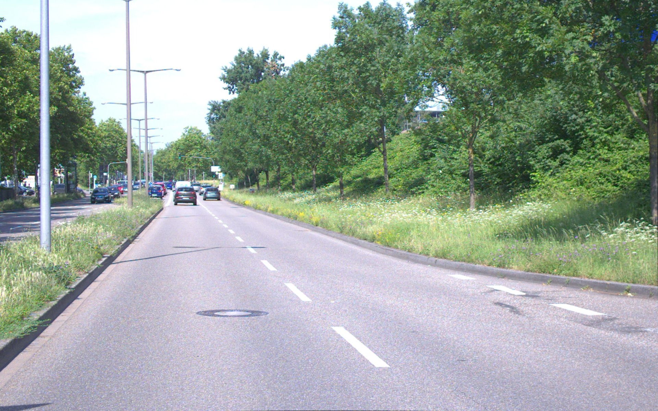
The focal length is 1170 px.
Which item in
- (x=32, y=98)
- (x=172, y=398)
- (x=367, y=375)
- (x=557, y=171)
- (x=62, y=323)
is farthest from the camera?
(x=32, y=98)

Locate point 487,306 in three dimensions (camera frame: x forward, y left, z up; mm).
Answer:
(14765, -2024, -1316)

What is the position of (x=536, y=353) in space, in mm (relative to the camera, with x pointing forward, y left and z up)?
(10404, -1860, -1344)

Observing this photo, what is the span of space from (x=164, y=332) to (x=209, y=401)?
3913mm

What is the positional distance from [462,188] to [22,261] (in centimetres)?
3272

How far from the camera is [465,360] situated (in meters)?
9.99

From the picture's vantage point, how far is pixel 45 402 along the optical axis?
7.91 metres

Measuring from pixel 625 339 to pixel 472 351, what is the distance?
5.90 ft

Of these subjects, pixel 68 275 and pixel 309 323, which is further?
pixel 68 275

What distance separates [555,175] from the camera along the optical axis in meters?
37.4

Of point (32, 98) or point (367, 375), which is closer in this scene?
point (367, 375)

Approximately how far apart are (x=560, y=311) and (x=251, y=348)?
4.96 metres

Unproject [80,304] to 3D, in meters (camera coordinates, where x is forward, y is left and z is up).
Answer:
(14.30, 3.00, -1.25)

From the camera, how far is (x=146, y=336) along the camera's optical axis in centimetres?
1141

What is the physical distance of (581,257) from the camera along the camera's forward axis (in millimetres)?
18984

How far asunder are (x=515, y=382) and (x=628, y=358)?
69.2 inches

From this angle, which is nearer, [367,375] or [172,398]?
[172,398]

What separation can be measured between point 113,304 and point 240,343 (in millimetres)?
4046

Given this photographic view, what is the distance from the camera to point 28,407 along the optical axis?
7.71 m

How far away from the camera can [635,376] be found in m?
9.14

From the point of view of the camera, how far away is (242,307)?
46.9 ft

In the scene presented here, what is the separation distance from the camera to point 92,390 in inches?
327

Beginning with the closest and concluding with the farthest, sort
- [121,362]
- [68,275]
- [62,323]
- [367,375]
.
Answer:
1. [367,375]
2. [121,362]
3. [62,323]
4. [68,275]
